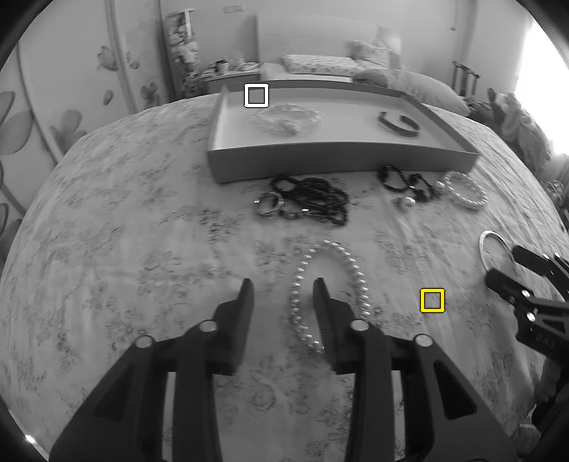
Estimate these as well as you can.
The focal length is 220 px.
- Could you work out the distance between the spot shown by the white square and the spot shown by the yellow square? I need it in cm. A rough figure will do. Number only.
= 34
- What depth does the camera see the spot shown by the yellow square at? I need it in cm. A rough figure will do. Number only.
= 12
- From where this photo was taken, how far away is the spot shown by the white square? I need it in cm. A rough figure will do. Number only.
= 29
